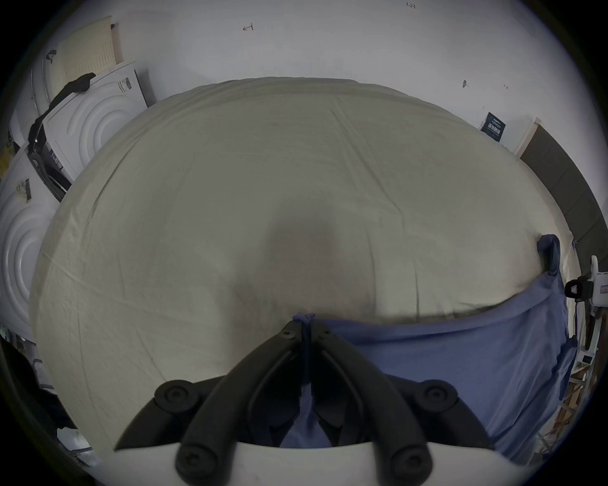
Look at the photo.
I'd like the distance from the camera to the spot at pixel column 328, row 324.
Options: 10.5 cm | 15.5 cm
10.5 cm
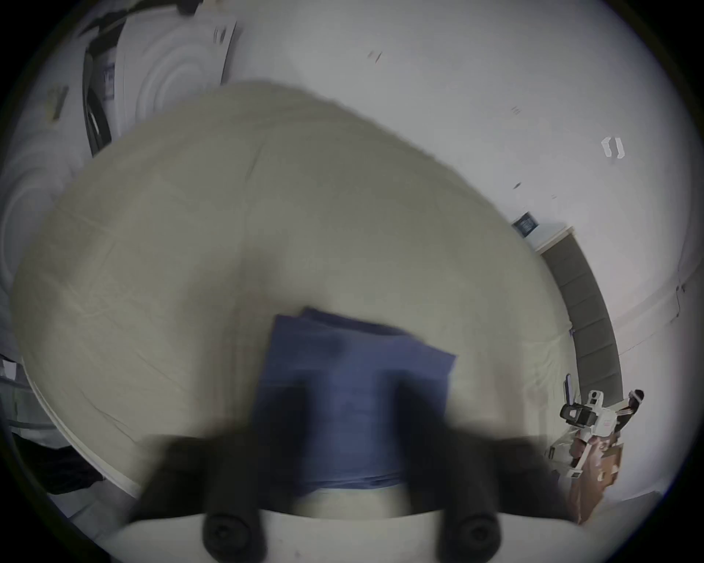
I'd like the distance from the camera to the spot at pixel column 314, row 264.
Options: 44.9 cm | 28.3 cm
28.3 cm
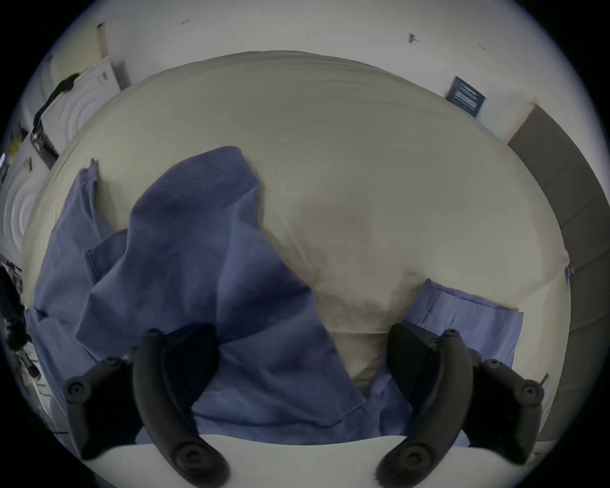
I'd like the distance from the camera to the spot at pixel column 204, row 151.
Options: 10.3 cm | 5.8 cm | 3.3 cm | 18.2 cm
10.3 cm
